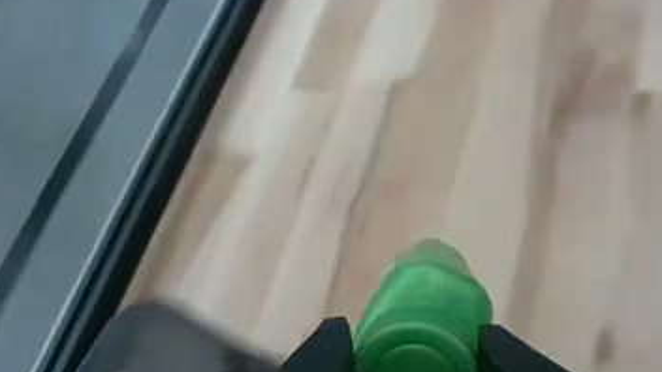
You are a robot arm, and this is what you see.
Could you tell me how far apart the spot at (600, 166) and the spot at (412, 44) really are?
~153 millimeters
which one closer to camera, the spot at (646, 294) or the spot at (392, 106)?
The spot at (646, 294) is nearer the lens.
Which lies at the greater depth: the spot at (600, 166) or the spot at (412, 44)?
I think the spot at (412, 44).
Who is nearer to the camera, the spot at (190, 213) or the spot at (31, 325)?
The spot at (190, 213) is nearer the lens.
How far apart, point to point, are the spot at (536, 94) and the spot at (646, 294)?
Around 136 millimeters.
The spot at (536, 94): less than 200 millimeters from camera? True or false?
false
